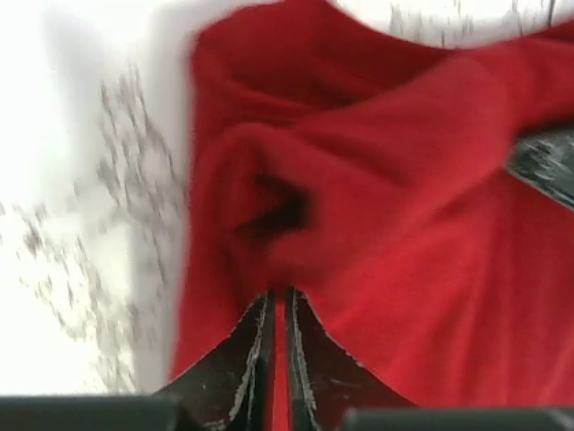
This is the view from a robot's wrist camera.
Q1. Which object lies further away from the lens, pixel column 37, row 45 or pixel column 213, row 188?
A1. Pixel column 213, row 188.

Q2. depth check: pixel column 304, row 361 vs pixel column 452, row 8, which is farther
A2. Pixel column 452, row 8.

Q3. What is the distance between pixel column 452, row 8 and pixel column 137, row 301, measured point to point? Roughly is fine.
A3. About 6 inches.

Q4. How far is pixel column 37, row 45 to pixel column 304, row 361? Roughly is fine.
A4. About 4 inches.

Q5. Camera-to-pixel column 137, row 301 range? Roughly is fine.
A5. About 7 inches.

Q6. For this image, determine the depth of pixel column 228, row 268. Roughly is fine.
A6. About 7 inches.

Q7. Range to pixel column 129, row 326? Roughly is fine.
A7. About 7 inches.

